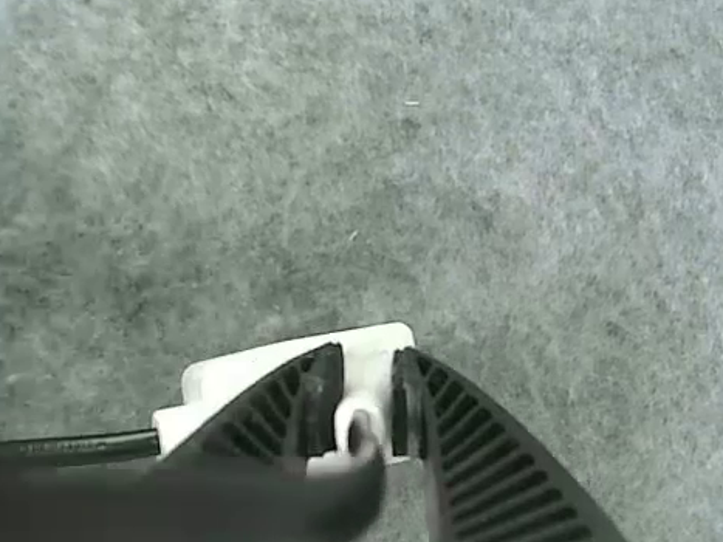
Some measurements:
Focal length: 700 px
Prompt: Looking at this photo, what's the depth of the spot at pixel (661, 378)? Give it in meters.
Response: Looks like 0.189 m.

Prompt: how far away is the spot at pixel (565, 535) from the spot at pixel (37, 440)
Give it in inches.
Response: Around 4.5 in.

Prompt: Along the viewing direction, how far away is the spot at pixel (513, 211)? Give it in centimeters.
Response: I'd estimate 18.2 cm.

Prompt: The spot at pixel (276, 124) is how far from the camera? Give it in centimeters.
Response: The camera is 16.9 cm from the spot at pixel (276, 124).

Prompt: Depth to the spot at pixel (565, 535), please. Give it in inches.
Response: Looks like 3.4 in.

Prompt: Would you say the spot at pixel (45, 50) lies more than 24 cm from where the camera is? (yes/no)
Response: No.

